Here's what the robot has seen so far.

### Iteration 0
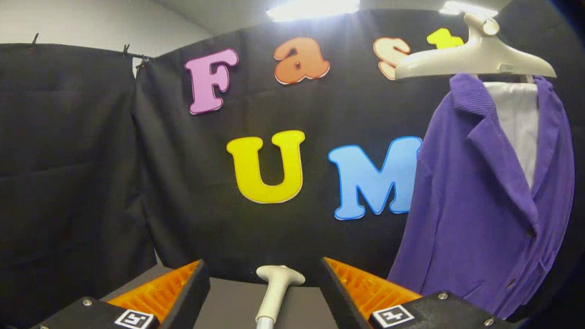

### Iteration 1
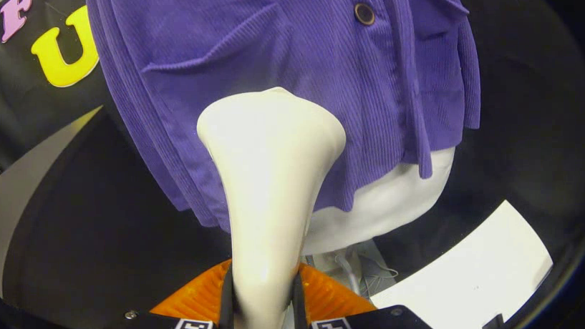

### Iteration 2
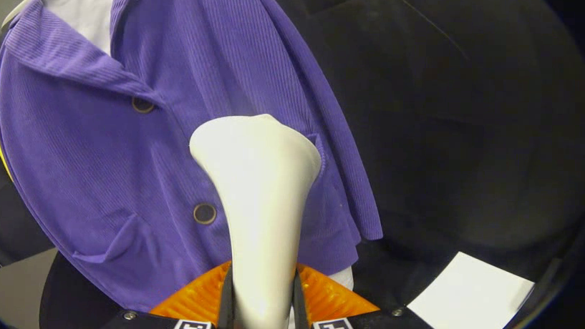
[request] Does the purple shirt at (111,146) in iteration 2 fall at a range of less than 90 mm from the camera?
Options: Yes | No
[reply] No
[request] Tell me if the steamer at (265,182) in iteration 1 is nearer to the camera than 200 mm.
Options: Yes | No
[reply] Yes
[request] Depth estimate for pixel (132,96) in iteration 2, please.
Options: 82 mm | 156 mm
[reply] 156 mm
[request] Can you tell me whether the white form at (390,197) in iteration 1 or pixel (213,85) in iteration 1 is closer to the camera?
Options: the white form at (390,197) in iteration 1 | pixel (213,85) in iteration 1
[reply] pixel (213,85) in iteration 1
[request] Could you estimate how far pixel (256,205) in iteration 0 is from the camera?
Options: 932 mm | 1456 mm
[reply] 932 mm
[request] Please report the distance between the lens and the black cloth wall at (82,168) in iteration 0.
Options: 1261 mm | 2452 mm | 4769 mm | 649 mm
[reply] 649 mm
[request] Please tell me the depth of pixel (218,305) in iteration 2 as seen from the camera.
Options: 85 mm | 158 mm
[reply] 85 mm
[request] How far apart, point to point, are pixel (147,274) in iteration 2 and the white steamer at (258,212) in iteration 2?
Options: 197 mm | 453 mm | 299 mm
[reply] 197 mm
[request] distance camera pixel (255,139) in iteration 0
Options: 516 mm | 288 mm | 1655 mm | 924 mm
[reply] 924 mm
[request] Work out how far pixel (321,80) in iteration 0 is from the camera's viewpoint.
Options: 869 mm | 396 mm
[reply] 869 mm
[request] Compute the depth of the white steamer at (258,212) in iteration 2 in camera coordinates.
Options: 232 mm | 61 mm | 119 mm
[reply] 119 mm
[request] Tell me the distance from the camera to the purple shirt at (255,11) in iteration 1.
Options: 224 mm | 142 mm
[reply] 142 mm
